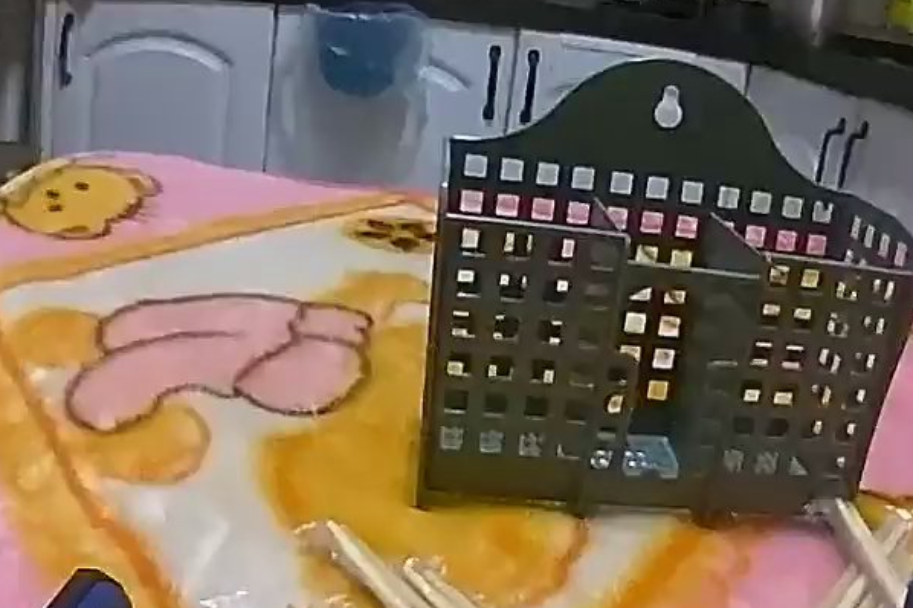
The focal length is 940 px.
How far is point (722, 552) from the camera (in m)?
0.330
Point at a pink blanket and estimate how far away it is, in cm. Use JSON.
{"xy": [136, 367], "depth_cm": 40.7}
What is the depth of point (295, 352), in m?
0.451
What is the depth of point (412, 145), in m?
1.583
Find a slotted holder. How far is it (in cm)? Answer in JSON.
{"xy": [568, 318], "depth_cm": 32.0}
